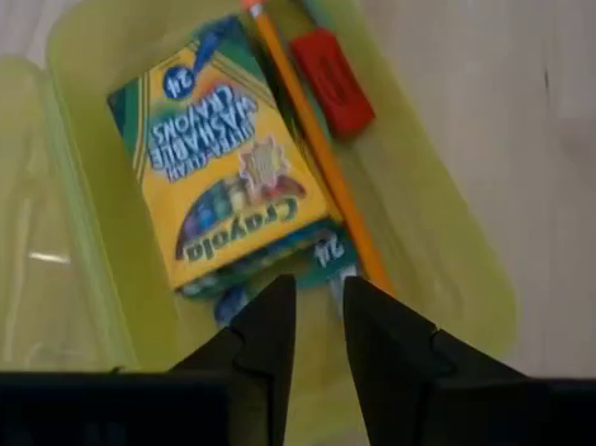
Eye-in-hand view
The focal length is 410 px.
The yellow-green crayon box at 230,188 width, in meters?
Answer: That'd be about 0.066 m.
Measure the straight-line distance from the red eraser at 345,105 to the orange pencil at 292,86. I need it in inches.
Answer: The distance is about 1.1 in.
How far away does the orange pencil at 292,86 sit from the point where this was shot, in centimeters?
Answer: It's about 16.7 cm away.
